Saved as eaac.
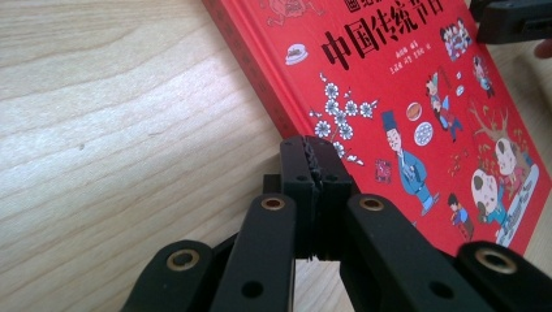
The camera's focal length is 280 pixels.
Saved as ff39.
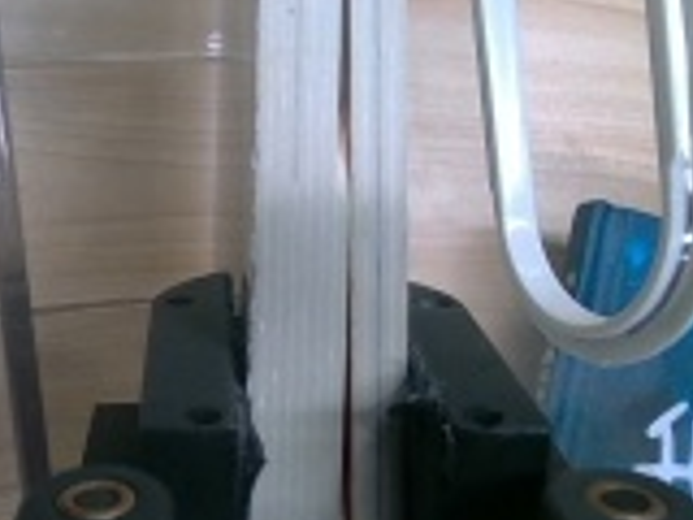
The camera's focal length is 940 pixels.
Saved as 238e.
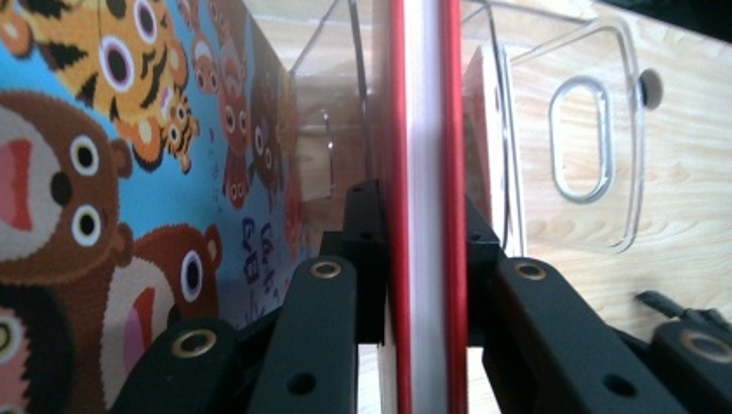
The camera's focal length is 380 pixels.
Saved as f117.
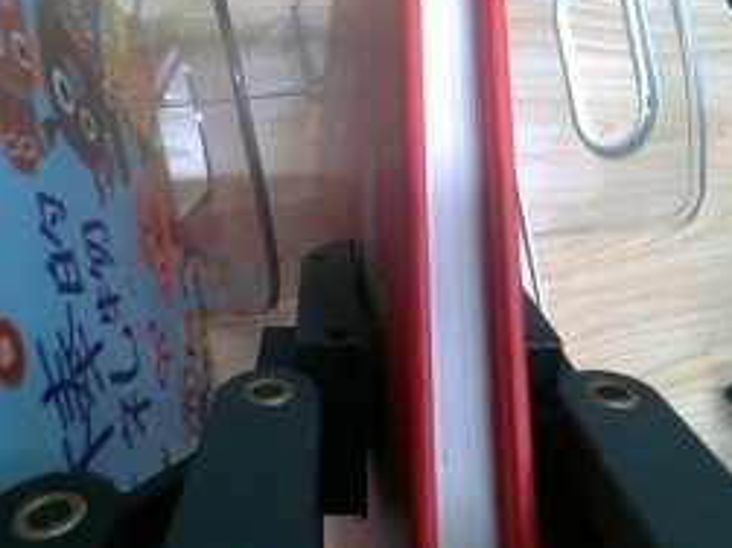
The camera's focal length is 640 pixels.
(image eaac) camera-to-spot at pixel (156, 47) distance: 10 centimetres
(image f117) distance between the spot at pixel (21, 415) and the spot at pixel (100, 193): 8 centimetres
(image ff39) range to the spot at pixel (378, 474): 9 centimetres
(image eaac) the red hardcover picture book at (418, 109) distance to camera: 13 centimetres
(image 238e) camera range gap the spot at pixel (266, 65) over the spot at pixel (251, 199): 4 centimetres
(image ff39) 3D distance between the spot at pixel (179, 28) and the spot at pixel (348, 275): 15 centimetres
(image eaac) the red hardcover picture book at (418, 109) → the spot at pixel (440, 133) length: 2 centimetres
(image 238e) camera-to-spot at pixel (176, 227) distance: 8 centimetres
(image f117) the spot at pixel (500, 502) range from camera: 7 centimetres
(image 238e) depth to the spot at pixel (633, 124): 22 centimetres
